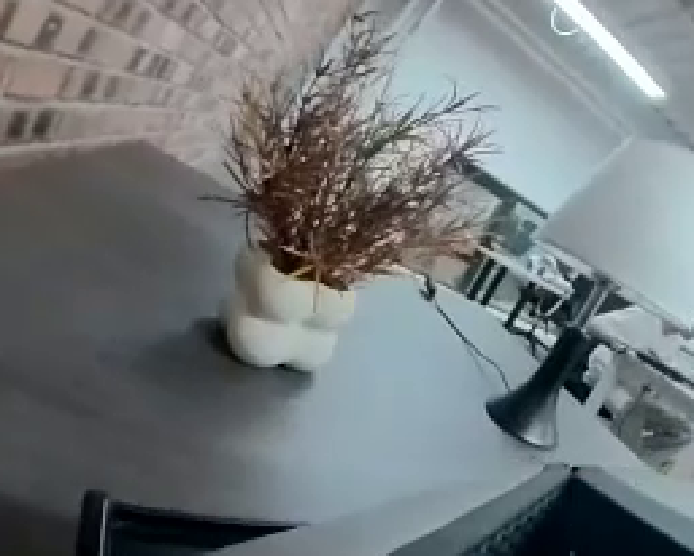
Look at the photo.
Please compute the straight-line distance between the spot at pixel (689, 9) and the spot at pixel (525, 4). (in metres)
Answer:
1.37 meters
How far away from the viewer does the spot at pixel (584, 330) sit? (in metres)
Answer:
0.40 meters
distance from camera to the spot at pixel (222, 365)? (in metres)
Answer:
0.34 meters
